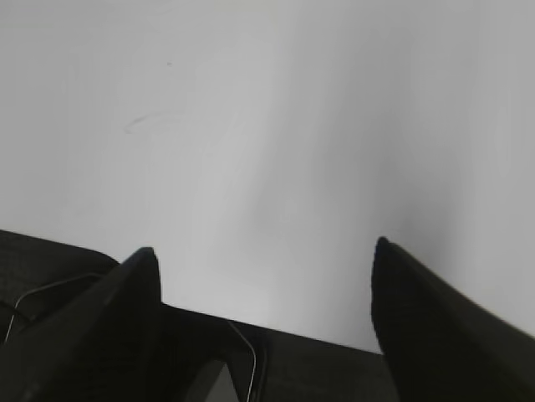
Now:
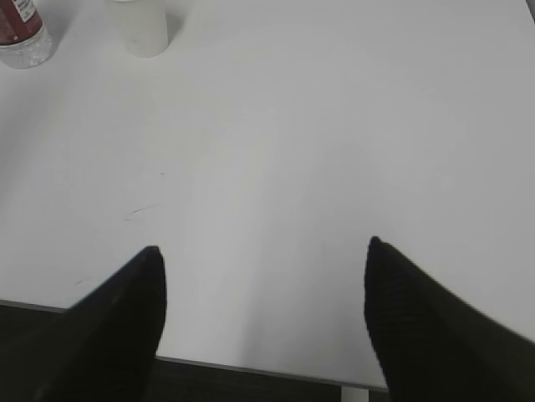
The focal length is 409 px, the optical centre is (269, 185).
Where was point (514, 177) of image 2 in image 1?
out of view
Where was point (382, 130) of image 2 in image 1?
[482, 14]
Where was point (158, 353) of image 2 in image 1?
[175, 303]
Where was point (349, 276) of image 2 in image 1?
[404, 231]
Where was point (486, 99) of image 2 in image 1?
out of view
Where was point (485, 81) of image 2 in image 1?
out of view
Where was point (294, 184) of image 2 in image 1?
[347, 97]
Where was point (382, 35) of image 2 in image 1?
out of view
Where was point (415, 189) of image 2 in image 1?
[512, 113]
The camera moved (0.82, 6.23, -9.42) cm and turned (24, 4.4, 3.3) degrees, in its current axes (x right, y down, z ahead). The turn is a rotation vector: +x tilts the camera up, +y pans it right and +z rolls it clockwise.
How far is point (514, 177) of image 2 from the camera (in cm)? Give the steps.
Match in image 1: out of view, so can't triangulate
Estimated depth ≈ 40.5 cm
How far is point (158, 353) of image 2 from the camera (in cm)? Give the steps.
Match in image 1: (175, 303)
Lens distortion: small
With the camera's turn undone = (175, 303) rotated by (-24, -4.4, -3.3) degrees = (126, 544)
Shift in y = 544 − 353 = 191 px
Pixels from centre = 544 − 185 = 359 px
Depth = (focal length × move down − pixels from centre × move ahead) / shift = (409 × 6.23 − 359 × (-9.42)) / 191 = (2548.07 − (-3381.78)) / 191 = 5929.85 / 191 = 31.0 cm
